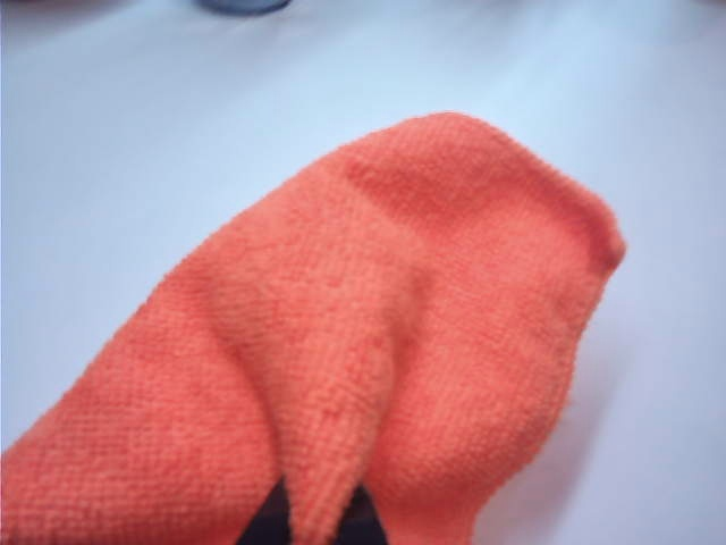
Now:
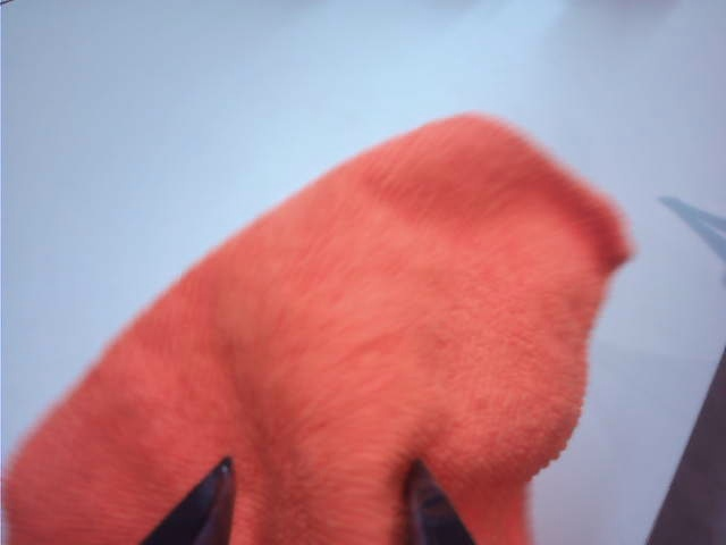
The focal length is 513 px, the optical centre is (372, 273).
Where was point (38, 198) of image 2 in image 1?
out of view
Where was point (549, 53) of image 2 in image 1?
[654, 123]
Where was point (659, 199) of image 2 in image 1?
out of view
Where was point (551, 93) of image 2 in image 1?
[679, 194]
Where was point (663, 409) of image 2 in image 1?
out of view
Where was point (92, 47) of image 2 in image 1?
out of view
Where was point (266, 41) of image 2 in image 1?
[165, 146]
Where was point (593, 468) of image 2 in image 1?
out of view
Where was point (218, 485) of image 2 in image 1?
on the gripper
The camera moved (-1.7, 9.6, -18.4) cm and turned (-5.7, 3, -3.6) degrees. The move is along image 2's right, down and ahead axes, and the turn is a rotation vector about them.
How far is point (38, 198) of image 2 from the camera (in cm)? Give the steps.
Same point in image 1: out of view, so can't triangulate
Depth by eye: about 29.8 cm
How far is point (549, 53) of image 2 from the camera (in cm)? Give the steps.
Same point in image 1: (654, 123)
Lens distortion: small
Without the rotation = (654, 123) rotated by (5.7, -3, 3.6) degrees = (639, 88)
Disparity in x = 639 - 549 = 90 px
Pixels from centre = 639 - 372 = 267 px
Depth = (focal length * move right - pixels from centre * move ahead) / disparity = (513 * (-1.7) - 267 * (-18.4)) / 90 = (-872.1 - (-4912.8)) / 90 = 4040.7 / 90 = 44.9 cm
